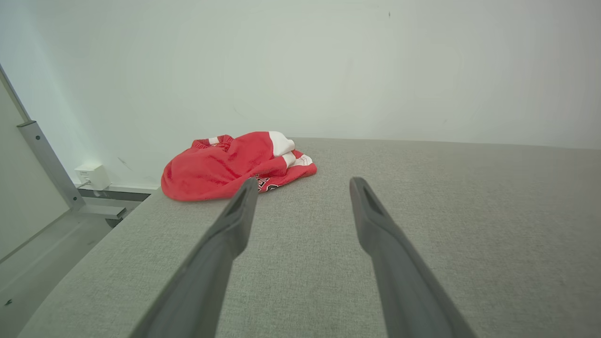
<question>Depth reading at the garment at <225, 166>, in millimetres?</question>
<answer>about 342 millimeters</answer>
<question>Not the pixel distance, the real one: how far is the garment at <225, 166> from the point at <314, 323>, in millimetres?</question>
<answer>about 239 millimeters</answer>
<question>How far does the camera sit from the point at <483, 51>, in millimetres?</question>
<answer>about 530 millimeters</answer>
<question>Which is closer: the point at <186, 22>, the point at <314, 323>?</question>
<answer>the point at <314, 323></answer>
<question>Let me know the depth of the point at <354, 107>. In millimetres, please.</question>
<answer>about 625 millimeters</answer>
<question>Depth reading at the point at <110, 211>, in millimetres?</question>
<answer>about 738 millimeters</answer>
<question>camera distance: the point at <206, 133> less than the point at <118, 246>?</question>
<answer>nope</answer>
